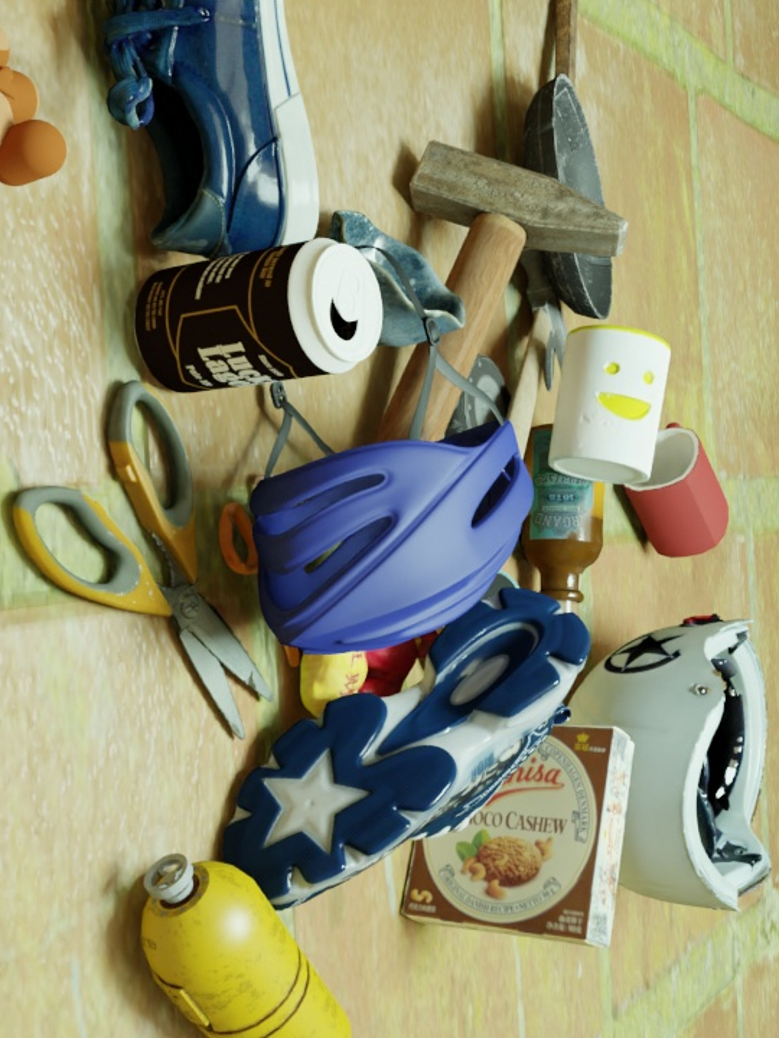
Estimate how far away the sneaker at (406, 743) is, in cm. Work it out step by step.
Edge pixels: (238, 868), (584, 623)
Actual span across the line of sight ≈ 26.9 cm
Apparent span = √((584 - 238)² + (868 - 623)²) = 424 px
Focal length ≈ 1320 px
Depth = focal length × actual span / apparent span = 1320 × 26.9 / 424 = 83.7 cm
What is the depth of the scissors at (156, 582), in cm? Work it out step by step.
Edge pixels: (36, 487), (265, 700)
Actual span across the line of sight ≈ 17.7 cm
Apparent span = √((265 - 36)² + (700 - 487)²) = 313 px
Depth = focal length × actual span / apparent span = 1320 × 17.7 / 313 = 74.6 cm
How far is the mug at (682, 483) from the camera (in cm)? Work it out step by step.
Edge pixels: (659, 430), (716, 544)
Actual span across the line of sight ≈ 12.5 cm
Apparent span = √((716 - 659)² + (544 - 430)²) = 127 px
Depth = focal length × actual span / apparent span = 1320 × 12.5 / 127 = 129.9 cm
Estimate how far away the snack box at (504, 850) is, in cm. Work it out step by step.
Edge pixels: (562, 724), (533, 935)
Actual span across the line of sight ≈ 15.0 cm
Apparent span = √((562 - 533)² + (935 - 724)²) = 213 px
Depth = focal length × actual span / apparent span = 1320 × 15.0 / 213 = 93.0 cm
